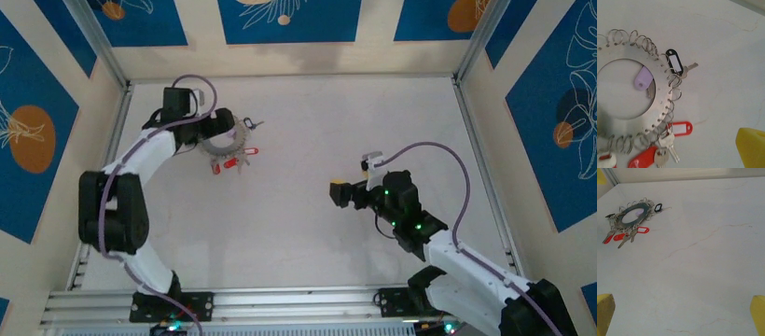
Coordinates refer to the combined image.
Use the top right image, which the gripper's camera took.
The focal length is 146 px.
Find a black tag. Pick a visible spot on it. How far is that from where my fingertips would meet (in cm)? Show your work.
Where the fingertips would meet: at (663, 135), depth ≈ 9.4 cm
Black tag: at (674, 62), depth ≈ 24.8 cm
Forward = object depth - fingertip depth = 24.8 - 9.4 = 15.4 cm
Right of the fingertips ≈ 2.0 cm
Down from the fingertips ≈ -6.7 cm
Distance = sqrt(forward^2 + right^2 + down^2) = sqrt(15.4^2 + 2.0^2 + (-6.7)^2) = 16.9 cm
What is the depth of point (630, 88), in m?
0.210
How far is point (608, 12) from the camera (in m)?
0.217
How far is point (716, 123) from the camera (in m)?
0.262
